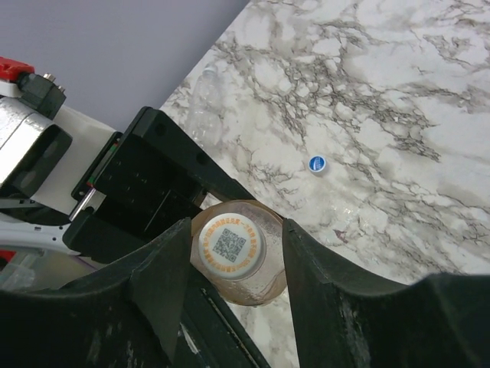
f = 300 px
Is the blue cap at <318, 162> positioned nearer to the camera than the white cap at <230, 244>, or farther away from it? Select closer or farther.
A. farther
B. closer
A
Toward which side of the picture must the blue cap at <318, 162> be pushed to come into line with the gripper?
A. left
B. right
A
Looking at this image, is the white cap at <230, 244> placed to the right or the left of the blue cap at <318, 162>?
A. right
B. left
B
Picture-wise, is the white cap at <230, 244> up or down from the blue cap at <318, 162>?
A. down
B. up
A
